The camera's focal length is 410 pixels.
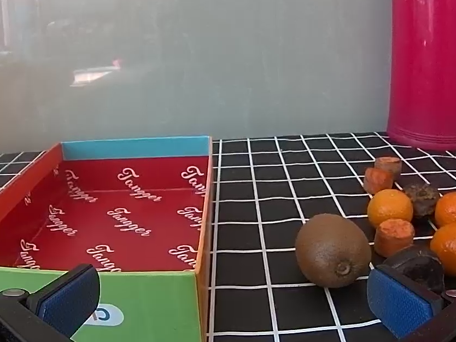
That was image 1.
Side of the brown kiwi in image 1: right.
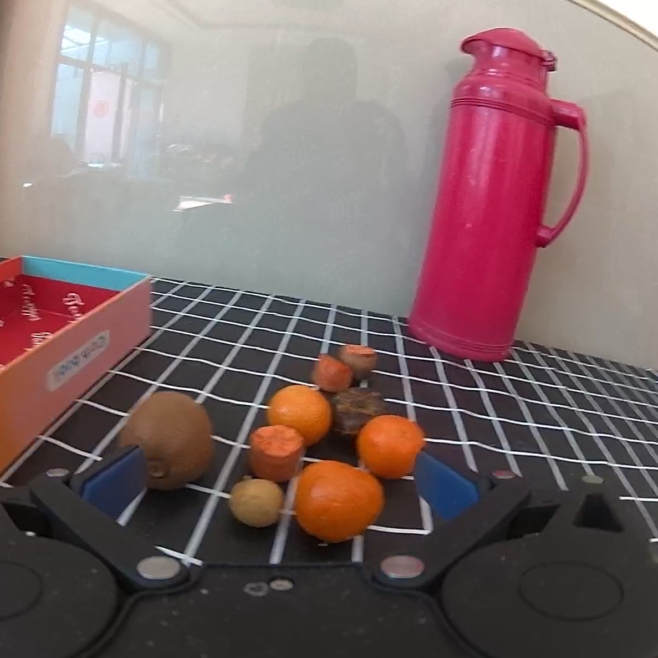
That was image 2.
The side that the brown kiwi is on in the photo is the left.
